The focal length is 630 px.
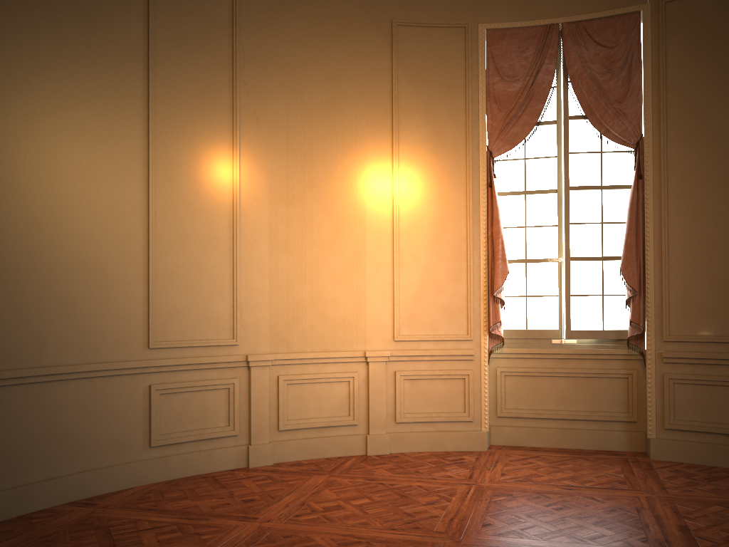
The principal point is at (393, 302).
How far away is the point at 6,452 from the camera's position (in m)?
3.80

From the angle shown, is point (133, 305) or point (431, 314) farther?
point (431, 314)

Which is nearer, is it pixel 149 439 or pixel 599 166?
pixel 149 439

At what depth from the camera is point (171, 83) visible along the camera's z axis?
472cm

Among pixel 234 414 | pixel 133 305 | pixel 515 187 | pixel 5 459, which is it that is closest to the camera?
pixel 5 459

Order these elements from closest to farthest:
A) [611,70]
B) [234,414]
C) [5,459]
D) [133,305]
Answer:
1. [5,459]
2. [133,305]
3. [234,414]
4. [611,70]

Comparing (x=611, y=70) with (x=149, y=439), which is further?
(x=611, y=70)

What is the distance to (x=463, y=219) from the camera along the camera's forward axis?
18.3ft

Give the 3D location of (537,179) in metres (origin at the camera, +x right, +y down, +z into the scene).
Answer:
(1.30, -1.11, 5.73)

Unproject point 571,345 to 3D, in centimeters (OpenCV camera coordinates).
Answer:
(158, 38, 560)

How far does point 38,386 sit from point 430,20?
4283mm

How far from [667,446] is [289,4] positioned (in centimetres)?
478

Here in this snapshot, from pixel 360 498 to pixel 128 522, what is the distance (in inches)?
55.5

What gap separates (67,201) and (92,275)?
0.51 metres

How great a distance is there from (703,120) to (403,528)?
12.9 feet

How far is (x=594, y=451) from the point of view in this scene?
546cm

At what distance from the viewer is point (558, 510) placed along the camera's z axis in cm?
387

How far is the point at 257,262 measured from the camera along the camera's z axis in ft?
16.7

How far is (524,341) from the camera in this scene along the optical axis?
572cm

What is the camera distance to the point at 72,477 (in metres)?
4.11

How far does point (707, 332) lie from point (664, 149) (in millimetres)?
1524

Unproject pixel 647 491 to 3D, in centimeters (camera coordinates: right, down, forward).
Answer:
(172, 127, 427)

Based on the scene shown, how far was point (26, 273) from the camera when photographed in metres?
3.92
